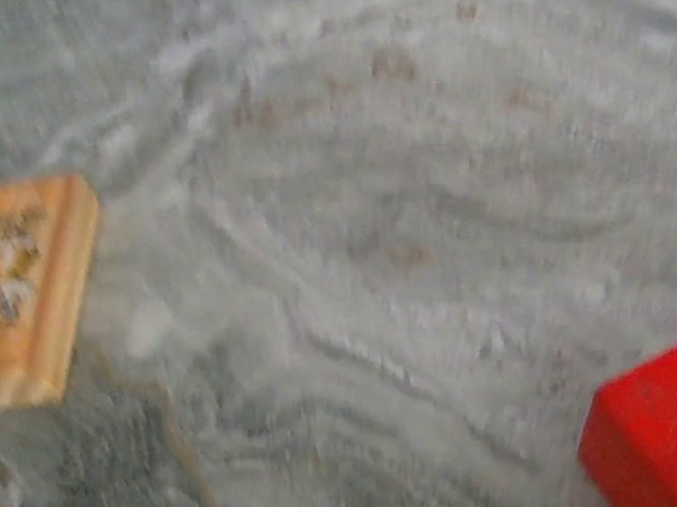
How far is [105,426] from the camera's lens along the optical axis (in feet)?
0.52

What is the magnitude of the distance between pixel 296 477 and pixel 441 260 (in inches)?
2.44

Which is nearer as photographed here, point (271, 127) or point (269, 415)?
point (269, 415)

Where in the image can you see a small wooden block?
(9, 293)

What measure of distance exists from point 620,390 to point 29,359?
12.5 centimetres

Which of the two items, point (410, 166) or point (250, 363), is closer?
point (250, 363)

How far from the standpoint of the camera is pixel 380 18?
0.24 metres

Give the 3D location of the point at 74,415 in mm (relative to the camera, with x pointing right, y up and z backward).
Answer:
(-60, -37, -162)

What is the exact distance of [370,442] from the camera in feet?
0.48

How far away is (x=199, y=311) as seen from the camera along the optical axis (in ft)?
0.57

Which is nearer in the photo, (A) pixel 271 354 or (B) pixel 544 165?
(A) pixel 271 354

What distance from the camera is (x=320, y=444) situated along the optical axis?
148 millimetres

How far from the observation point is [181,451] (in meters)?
0.15

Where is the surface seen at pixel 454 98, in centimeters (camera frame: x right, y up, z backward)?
(3.4, 4.5, -20.7)

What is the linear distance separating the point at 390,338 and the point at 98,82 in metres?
0.14

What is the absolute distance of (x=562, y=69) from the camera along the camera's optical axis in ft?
0.68

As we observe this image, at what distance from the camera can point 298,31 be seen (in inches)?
9.41

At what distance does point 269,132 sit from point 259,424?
92 millimetres
